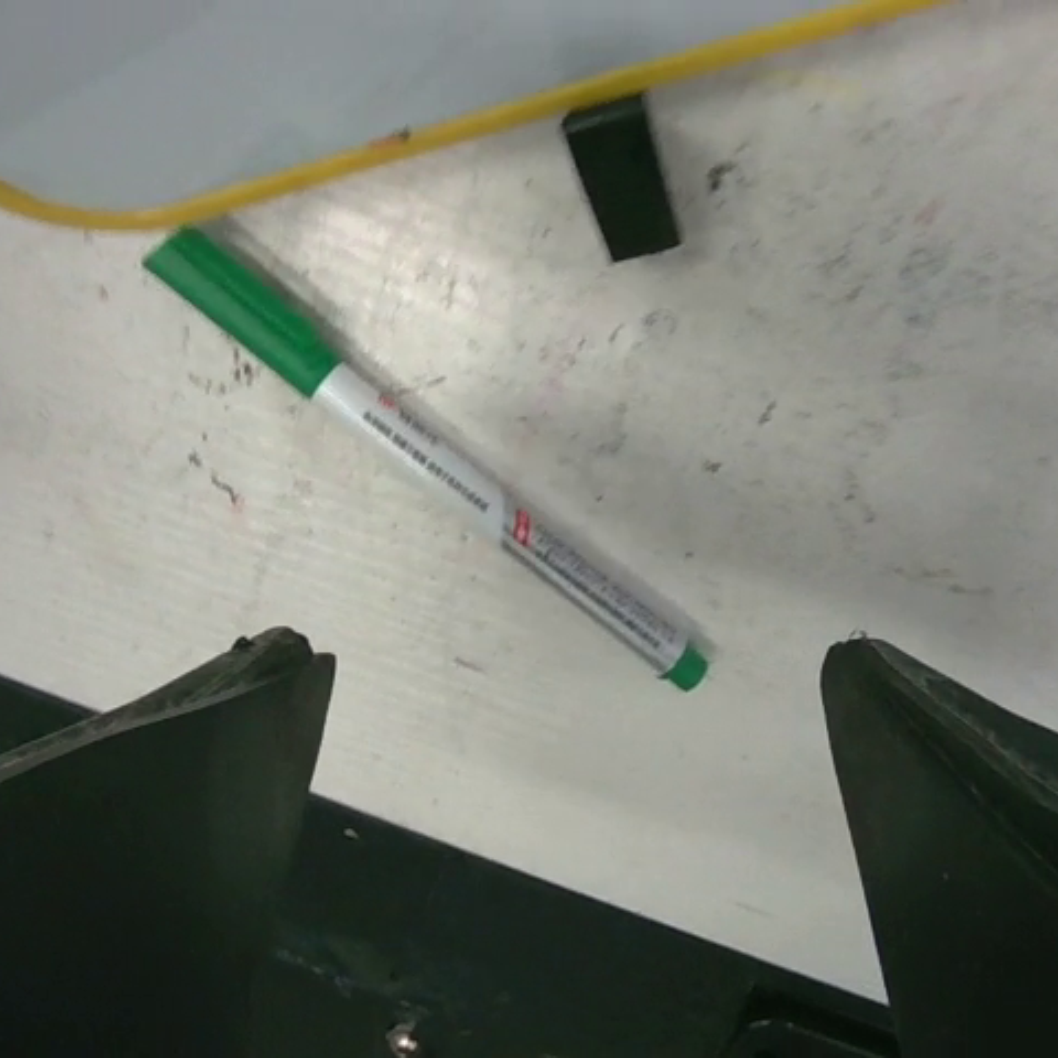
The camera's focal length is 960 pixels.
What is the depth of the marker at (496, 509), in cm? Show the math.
Real size ≈ 14.2 cm
Edge pixels: (166, 241), (701, 676)
Apparent size = √((701 − 166)² + (676 − 241)²) = 690 px
Depth = focal length × real size / apparent size = 960 × 14.2 / 690 = 19.8 cm
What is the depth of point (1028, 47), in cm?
15.6
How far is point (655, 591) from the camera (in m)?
0.21
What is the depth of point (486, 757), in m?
0.24
